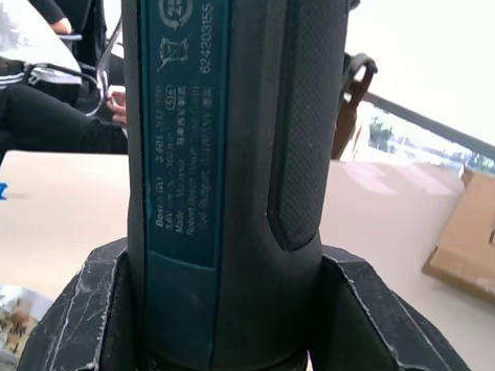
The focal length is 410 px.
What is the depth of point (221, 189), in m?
0.062
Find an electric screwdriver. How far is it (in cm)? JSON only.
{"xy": [235, 40], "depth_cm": 5.7}
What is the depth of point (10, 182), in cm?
53.4
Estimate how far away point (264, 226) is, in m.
0.064
